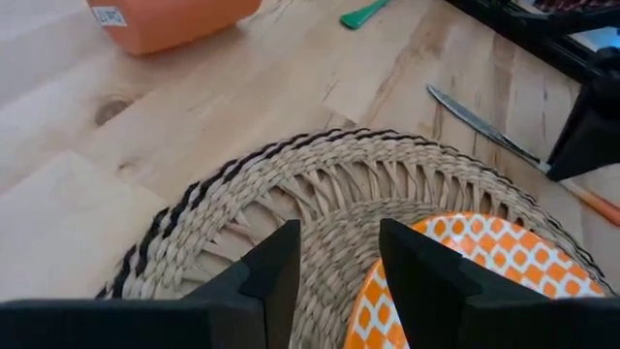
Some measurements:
lateral and vertical end effector move to the orange-patterned plate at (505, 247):
Right 12.3 centimeters and down 6.3 centimeters
jaw tip to the orange handle at (599, 202) distance:
34.0 centimeters
the orange-patterned plate approach-axis distance ahead of gripper:
9.0 centimeters
